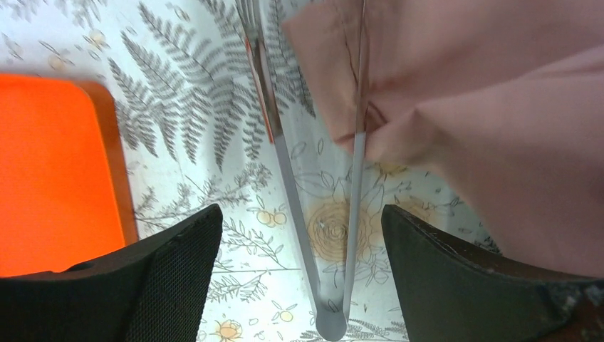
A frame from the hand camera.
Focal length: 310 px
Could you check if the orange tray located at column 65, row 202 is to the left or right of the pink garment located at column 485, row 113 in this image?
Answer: left
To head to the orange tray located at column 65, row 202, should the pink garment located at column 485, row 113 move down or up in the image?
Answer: down
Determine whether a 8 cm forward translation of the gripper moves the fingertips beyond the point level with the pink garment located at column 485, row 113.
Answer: yes
